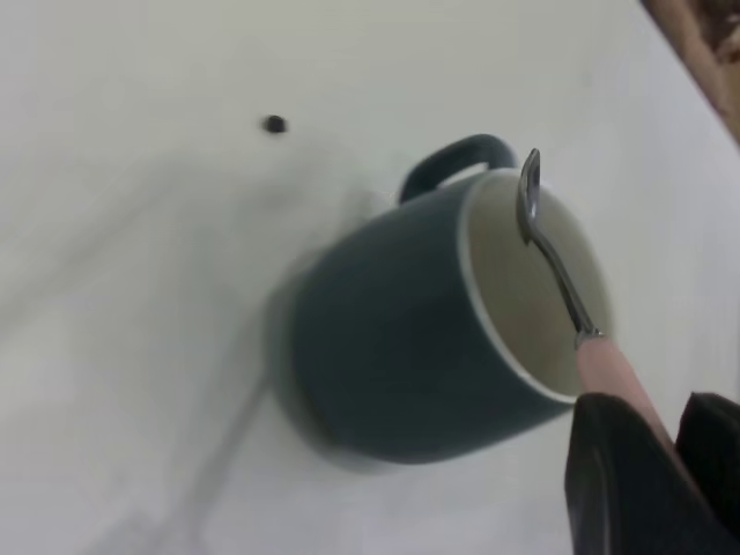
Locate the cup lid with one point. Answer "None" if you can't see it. None
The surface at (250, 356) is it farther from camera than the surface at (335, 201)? No.
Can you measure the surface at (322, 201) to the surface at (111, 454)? 13.9 centimetres.
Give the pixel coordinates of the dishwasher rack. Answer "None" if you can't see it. None
